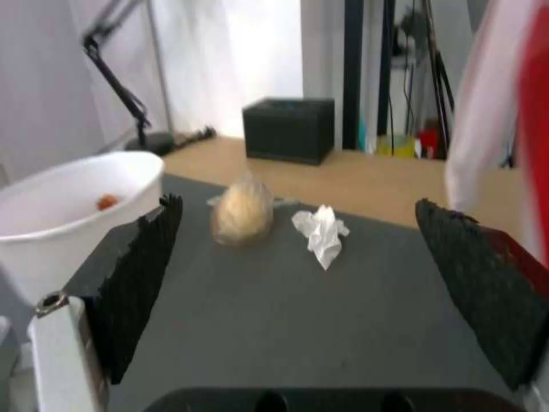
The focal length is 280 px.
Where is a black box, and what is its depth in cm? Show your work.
Position in the image: (292, 130)
Opposite edges: (244, 130), (334, 132)
Size in pixels = √((334 − 244)² + (132 − 130)²) = 90 px
Actual size ≈ 22.7 cm
Depth = focal length × actual size / size in pixels = 280 × 22.7 / 90 = 70.6 cm
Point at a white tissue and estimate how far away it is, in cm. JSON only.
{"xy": [321, 226], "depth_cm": 38.2}
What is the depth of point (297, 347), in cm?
28.1
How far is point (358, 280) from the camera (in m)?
0.346
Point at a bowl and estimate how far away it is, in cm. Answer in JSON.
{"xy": [67, 229], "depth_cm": 29.3}
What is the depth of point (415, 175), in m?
0.564
